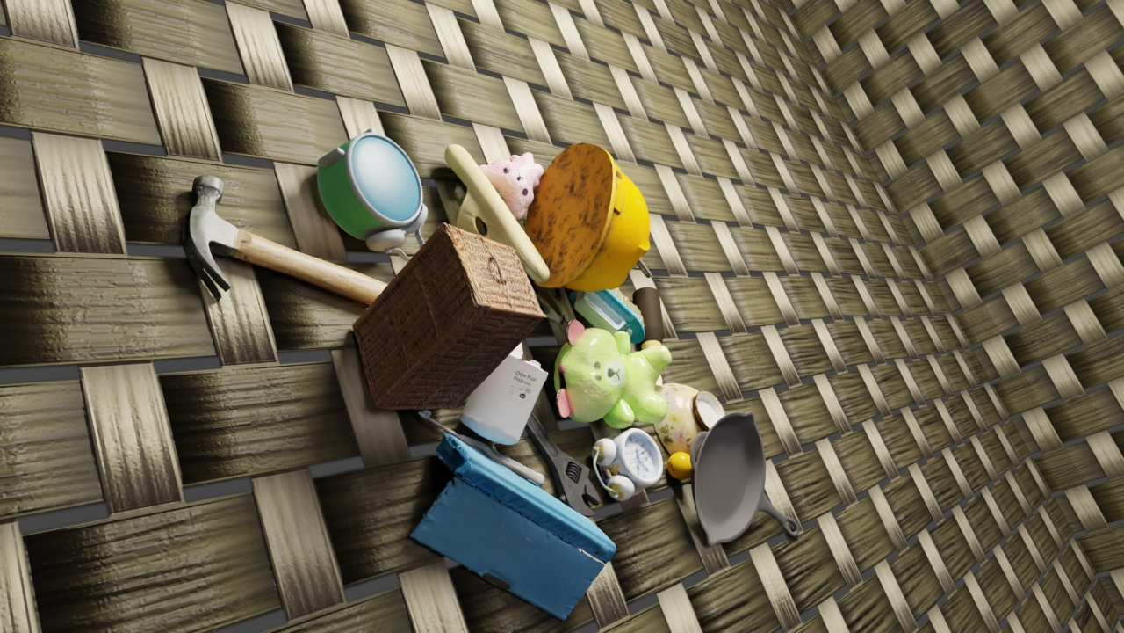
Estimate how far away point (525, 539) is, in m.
0.876
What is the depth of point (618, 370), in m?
1.073
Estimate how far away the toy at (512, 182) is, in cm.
122.1
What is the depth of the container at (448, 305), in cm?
89.0
